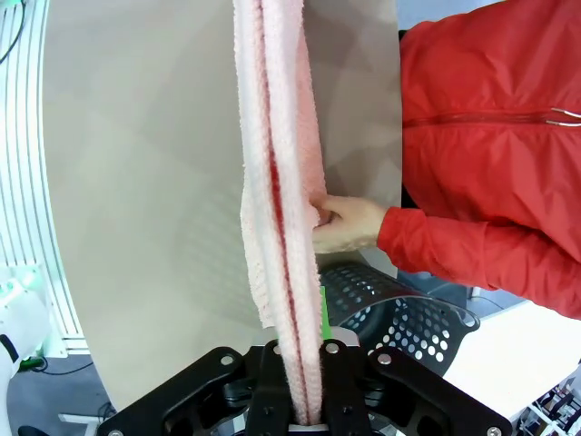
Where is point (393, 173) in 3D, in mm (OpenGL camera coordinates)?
(179, 88, -553)

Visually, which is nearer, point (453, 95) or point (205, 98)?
point (453, 95)

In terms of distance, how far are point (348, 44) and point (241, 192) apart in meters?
0.299

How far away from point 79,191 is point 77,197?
0.035 feet

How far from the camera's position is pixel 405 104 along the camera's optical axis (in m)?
0.522

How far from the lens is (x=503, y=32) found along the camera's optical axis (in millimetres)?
306

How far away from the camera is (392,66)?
1.658 feet

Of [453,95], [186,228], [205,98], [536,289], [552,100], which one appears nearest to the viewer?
[552,100]

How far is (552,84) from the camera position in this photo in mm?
263

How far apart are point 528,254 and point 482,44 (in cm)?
28.4

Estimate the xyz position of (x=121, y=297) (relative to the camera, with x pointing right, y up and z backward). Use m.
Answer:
(-0.287, -0.125, -0.494)

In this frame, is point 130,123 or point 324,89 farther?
point 324,89

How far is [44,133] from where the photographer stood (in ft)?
1.316

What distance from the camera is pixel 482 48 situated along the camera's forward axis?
13.41 inches

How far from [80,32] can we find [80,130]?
0.163 meters

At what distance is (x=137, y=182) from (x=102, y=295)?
0.678 feet

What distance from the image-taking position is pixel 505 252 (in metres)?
0.365

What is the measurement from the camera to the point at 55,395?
1.437 m

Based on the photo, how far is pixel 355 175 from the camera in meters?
0.538

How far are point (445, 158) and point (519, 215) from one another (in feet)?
0.479

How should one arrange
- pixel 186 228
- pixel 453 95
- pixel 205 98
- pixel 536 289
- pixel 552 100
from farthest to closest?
pixel 186 228 > pixel 205 98 > pixel 453 95 > pixel 536 289 > pixel 552 100

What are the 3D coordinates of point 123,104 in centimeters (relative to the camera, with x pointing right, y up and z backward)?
(-25.1, 17.8, -42.6)

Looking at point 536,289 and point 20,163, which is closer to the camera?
point 536,289
